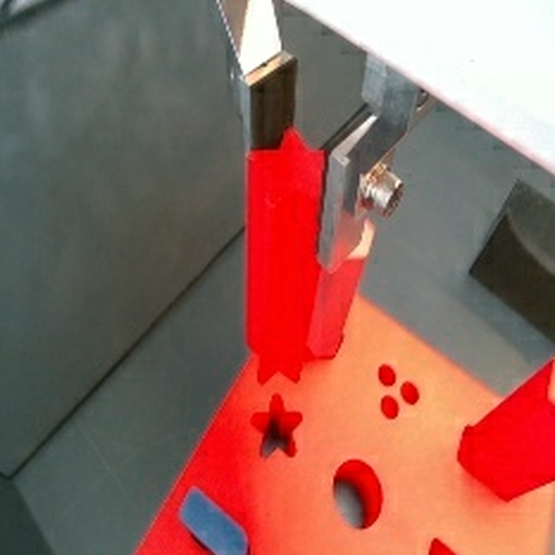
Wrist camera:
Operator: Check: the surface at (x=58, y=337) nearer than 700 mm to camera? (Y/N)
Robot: Y
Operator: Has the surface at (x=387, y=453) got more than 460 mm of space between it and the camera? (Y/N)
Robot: N
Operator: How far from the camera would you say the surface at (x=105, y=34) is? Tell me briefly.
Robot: That's 321 mm.
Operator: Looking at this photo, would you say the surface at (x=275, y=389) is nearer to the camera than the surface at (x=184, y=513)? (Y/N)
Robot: N
